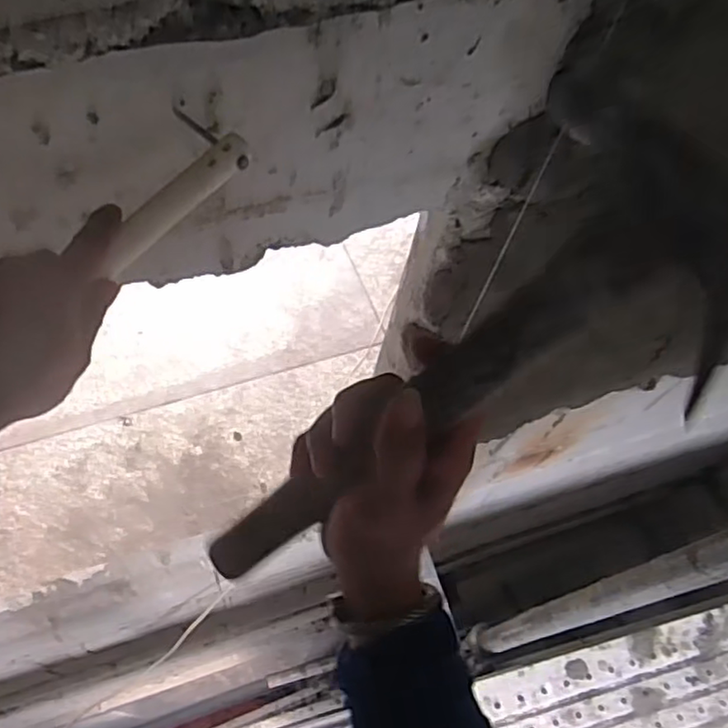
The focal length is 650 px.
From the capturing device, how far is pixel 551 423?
144.4 centimetres

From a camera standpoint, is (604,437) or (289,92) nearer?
(289,92)

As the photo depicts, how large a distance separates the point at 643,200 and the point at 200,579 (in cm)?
157.3

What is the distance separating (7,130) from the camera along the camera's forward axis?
0.422 m

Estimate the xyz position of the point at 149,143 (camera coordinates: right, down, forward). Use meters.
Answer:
(-0.152, -0.147, 0.472)

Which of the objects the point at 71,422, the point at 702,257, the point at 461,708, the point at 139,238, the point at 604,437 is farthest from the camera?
the point at 71,422

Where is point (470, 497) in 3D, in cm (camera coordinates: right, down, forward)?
(27.2, 37.0, 172.0)

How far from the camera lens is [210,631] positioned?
2.141m

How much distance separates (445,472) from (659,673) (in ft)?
4.003

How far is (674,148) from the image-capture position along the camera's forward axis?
0.856ft

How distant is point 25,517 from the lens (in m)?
2.423

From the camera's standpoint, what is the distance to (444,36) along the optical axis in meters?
0.511

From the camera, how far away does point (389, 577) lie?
1.026 ft

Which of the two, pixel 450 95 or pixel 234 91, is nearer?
pixel 234 91

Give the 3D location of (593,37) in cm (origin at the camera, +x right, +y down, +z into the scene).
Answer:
(16.6, -23.4, 56.0)

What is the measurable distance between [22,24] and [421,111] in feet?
0.969

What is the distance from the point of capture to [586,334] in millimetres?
280

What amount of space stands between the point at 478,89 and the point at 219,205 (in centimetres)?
22.2

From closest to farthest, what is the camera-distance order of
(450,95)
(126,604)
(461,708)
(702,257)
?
(702,257) < (461,708) < (450,95) < (126,604)

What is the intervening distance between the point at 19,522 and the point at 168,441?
681 millimetres

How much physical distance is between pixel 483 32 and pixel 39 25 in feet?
0.990

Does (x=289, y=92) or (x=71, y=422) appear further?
(x=71, y=422)

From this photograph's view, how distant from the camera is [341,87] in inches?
20.05
